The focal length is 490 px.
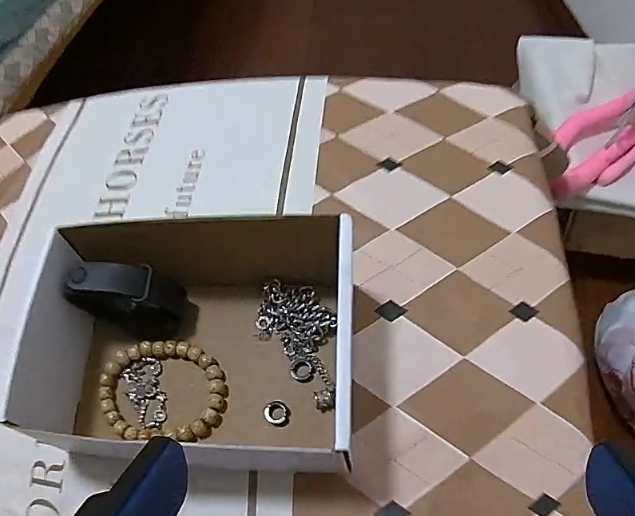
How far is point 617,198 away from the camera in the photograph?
63.1 centimetres

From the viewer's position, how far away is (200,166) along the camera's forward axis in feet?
1.243

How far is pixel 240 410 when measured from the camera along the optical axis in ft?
0.888

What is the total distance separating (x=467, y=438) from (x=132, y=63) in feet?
4.477

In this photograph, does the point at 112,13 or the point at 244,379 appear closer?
the point at 244,379

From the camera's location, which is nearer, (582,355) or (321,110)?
(582,355)

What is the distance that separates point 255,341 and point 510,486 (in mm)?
170

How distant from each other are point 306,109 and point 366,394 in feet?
0.806

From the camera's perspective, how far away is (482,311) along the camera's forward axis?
11.45 inches

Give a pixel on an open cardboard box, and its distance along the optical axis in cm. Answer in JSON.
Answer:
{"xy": [343, 319], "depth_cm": 21.8}

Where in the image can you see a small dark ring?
[275,413]

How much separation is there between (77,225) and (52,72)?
1.376 m

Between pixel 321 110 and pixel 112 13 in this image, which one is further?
pixel 112 13

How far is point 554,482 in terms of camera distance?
0.750 ft

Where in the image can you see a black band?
[126,291]

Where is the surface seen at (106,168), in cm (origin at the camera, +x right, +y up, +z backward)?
(-18.2, 7.8, -39.1)

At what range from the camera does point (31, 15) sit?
0.583 m

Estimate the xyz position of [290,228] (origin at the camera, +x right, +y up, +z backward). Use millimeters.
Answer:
(-15, 16, -262)

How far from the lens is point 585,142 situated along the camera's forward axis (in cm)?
69.3

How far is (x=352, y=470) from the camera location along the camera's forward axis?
0.248 meters

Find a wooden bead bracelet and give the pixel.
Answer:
(162, 391)
